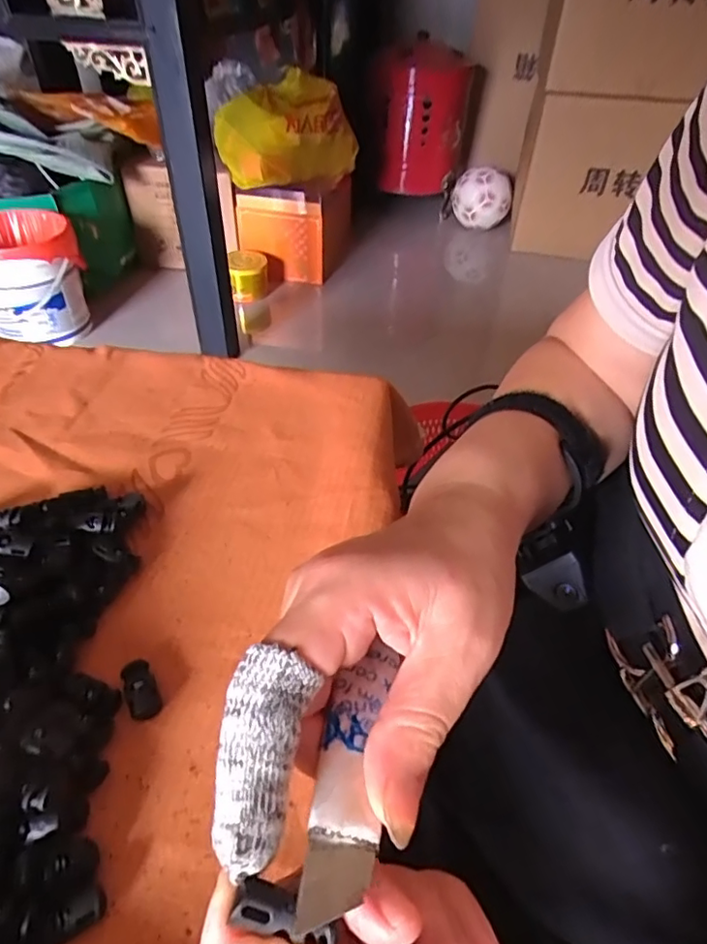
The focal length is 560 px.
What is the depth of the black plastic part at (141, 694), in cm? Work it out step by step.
Endpoints: (131, 661), (149, 720)
True size ≈ 2.9 cm
Size in the image = sqrt((149 - 131)^2 + (720 - 661)^2) = 62 px
Depth = focal length * true size / size in the image = 560 * 2.9 / 62 = 26.2 cm
